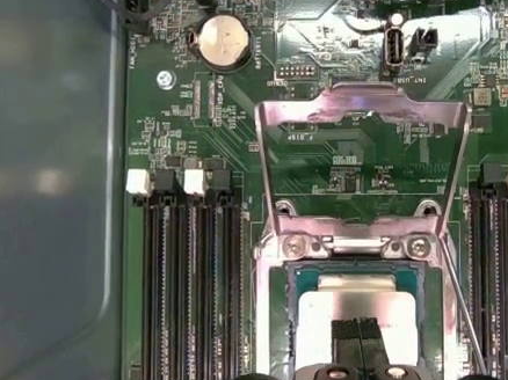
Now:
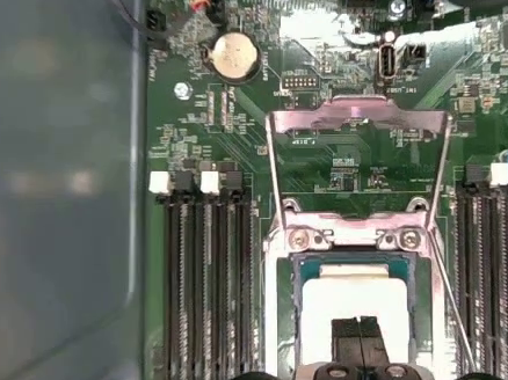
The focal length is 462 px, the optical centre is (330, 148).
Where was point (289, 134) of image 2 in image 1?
[284, 129]
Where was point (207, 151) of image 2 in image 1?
[192, 147]
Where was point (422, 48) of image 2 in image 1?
[433, 32]
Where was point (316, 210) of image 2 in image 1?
[313, 214]
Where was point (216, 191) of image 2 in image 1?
[201, 192]
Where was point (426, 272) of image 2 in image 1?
[436, 284]
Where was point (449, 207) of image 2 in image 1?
[462, 211]
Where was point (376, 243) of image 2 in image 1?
[380, 251]
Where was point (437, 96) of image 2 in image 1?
[449, 87]
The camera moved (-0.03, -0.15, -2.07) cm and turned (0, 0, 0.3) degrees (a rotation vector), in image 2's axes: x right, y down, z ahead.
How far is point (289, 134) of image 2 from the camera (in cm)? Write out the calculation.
Same point in image 1: (284, 129)
Lens distortion: small
Corrected for the turn = (284, 129) rotated by (0, 0, -0.3) degrees = (284, 129)
Parallax in x = 284 - 289 = -5 px, too small to triangulate
Depth ≈ 19.6 cm
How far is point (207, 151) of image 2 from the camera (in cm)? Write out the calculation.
Same point in image 1: (192, 147)
Lens distortion: small
Corrected for the turn = (192, 147) rotated by (0, 0, -0.3) degrees = (192, 148)
Parallax in x = 192 - 207 = -15 px
Pixels from centre = 192 - 330 = -138 px
Depth = (focal length × move right - pixels from centre × move ahead) / parallax = (462 × (-0.03) - (-138) × (-2.07)) / (-15) = (-13.86 - 285.66) / (-15) = -299.52 / (-15) = 20.0 cm
